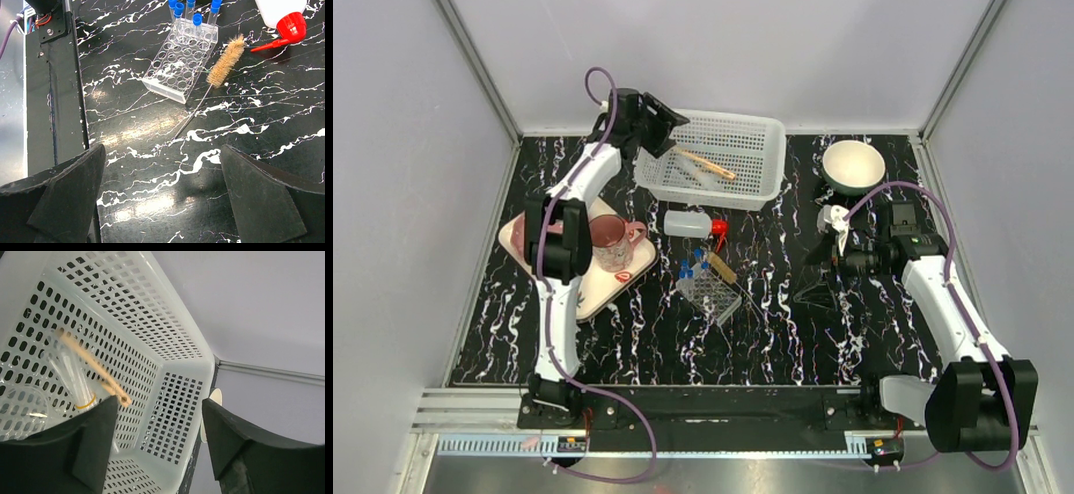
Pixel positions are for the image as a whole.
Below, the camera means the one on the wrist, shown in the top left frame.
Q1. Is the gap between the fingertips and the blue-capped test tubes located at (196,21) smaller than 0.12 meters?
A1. No.

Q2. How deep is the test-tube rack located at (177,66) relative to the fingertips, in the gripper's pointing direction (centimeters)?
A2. Roughly 22.5 centimeters.

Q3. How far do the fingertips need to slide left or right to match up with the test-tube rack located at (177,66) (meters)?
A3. Right by 0.027 meters.

